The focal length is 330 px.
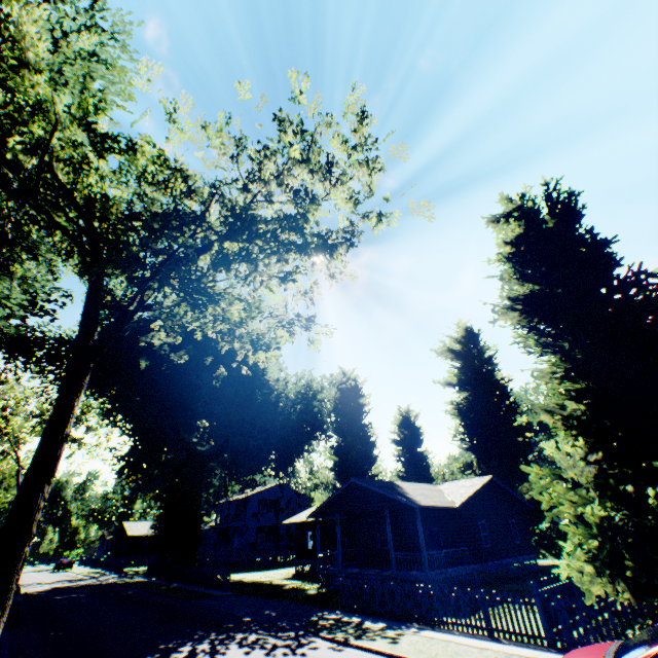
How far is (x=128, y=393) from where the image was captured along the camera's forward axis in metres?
31.9

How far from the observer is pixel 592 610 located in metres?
9.49

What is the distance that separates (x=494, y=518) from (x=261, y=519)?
3331 cm

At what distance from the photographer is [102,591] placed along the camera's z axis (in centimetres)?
2677

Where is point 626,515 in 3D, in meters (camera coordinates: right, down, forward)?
(7.03, 4.41, 7.77)

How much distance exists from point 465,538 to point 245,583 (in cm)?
1834

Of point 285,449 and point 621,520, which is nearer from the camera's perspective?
point 621,520

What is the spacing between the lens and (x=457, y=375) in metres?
38.8

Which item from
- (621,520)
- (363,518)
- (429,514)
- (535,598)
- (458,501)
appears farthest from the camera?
(363,518)

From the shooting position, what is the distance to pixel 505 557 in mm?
24484

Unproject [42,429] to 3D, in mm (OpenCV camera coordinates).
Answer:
(-34948, 12235, 40156)

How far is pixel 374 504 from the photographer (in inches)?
910

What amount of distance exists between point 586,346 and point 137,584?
38.6 m

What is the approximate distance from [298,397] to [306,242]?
97.5ft

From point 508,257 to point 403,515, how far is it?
22.2m

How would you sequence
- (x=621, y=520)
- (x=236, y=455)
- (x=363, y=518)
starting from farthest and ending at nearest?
(x=236, y=455) → (x=363, y=518) → (x=621, y=520)

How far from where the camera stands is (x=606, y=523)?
318 inches

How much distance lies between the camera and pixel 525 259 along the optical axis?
13.2 meters

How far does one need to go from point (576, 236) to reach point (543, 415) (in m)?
6.22

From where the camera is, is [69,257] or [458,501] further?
[458,501]

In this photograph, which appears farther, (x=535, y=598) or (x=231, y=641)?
(x=231, y=641)

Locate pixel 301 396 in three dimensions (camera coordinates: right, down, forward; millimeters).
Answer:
(-2950, 7292, 35625)

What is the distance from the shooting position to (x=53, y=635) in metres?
14.2
